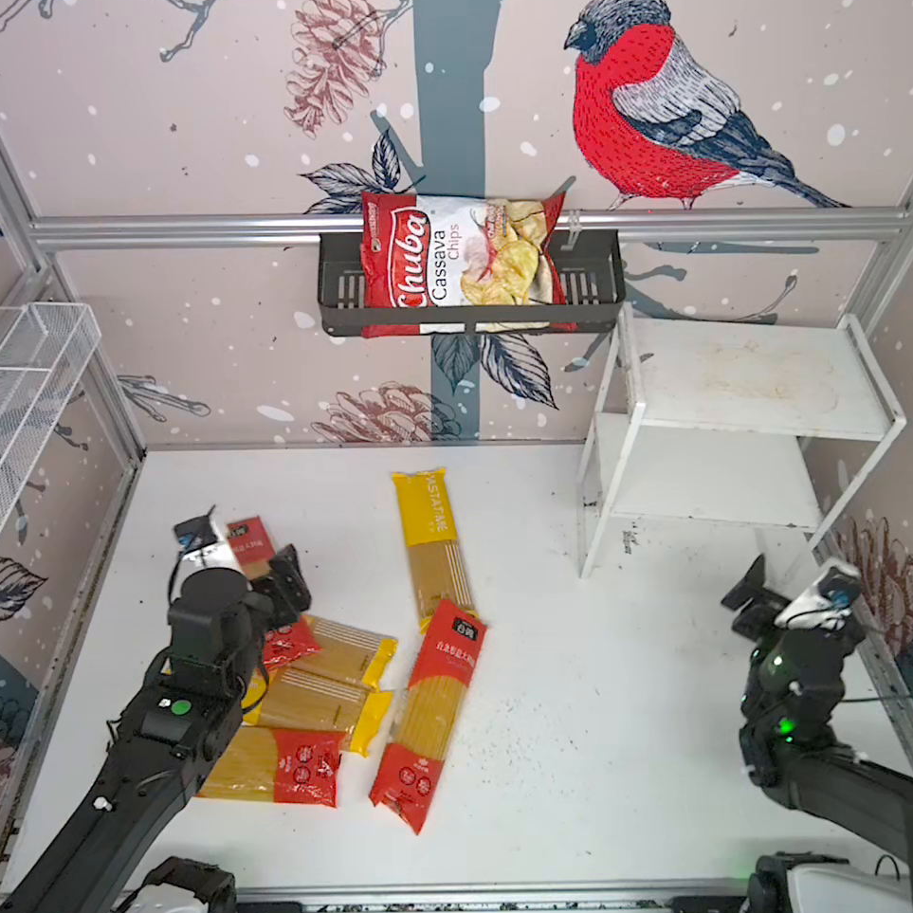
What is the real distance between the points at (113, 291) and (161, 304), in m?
0.07
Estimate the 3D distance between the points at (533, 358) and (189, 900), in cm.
89.9
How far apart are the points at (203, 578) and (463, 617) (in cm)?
43.7
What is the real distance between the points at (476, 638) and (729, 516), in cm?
37.8
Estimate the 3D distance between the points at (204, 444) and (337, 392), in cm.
27.9
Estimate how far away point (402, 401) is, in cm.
121.7
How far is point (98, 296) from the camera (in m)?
1.05
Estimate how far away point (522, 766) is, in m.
0.87
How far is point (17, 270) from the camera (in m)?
0.96
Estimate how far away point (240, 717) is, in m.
0.61
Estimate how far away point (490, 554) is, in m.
1.08
